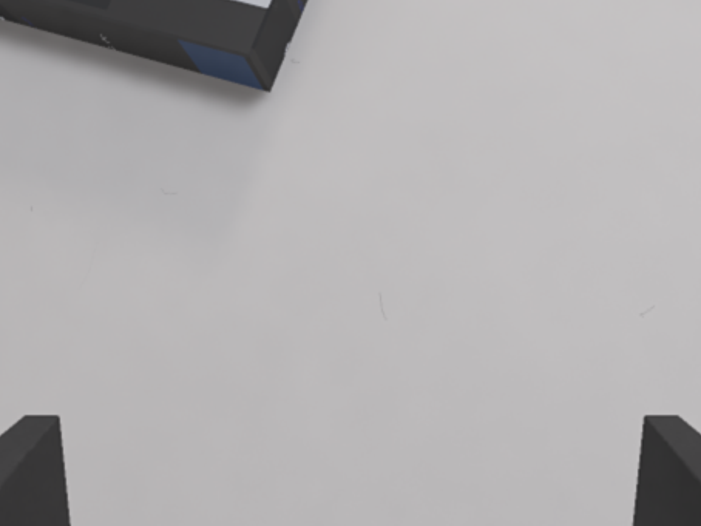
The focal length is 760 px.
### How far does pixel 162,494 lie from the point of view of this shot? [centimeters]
Approximately 20.5 centimeters.

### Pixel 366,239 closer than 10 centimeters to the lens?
Nope.

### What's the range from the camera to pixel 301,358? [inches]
Approximately 8.2 inches.

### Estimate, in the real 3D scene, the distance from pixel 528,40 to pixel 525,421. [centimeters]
Approximately 10.8 centimeters.

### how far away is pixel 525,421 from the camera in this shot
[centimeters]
Approximately 19.4 centimeters.

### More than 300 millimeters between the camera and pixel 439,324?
Nope.

